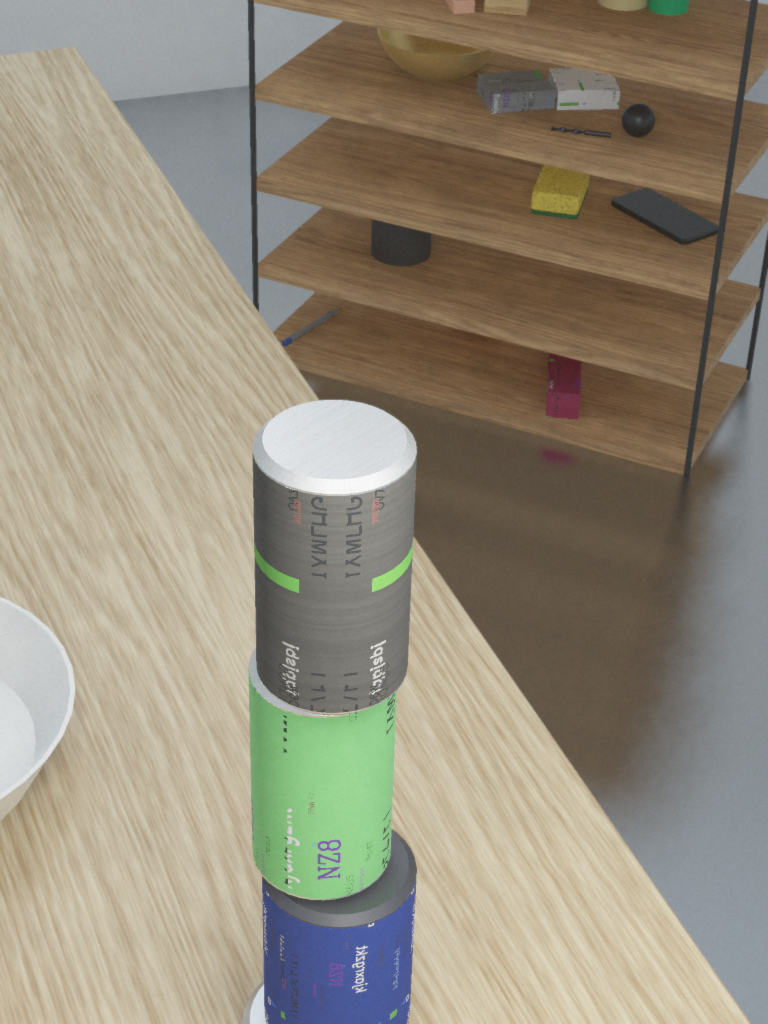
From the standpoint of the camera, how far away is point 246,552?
1345mm

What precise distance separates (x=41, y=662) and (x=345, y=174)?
4.999ft

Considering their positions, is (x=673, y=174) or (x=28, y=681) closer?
(x=28, y=681)

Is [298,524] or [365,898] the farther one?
[365,898]

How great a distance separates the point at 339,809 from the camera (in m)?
0.85

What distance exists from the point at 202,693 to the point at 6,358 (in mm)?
451

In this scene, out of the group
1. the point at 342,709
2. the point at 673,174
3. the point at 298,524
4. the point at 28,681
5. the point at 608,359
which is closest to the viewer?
the point at 298,524

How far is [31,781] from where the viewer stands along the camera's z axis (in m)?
1.12

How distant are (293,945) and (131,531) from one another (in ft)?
1.72

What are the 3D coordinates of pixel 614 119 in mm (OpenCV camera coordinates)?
(298, -507, 2453)

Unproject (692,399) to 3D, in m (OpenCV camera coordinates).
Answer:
(0.431, -0.157, 2.655)

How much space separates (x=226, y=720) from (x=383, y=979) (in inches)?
12.63

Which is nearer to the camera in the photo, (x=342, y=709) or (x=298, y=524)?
(x=298, y=524)

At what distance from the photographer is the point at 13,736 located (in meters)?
1.18

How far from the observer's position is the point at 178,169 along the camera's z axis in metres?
3.25

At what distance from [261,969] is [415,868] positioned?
6.78 inches

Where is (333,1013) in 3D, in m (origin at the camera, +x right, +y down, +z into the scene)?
(-0.024, 0.241, 0.914)

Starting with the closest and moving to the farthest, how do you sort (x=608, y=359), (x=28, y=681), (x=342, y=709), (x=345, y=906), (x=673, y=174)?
(x=342, y=709) → (x=345, y=906) → (x=28, y=681) → (x=673, y=174) → (x=608, y=359)

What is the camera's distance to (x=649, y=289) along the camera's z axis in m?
2.64

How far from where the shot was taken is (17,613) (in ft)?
3.98

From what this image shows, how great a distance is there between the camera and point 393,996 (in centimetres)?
92.5

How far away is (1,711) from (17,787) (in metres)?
0.12

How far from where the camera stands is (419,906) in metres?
1.08
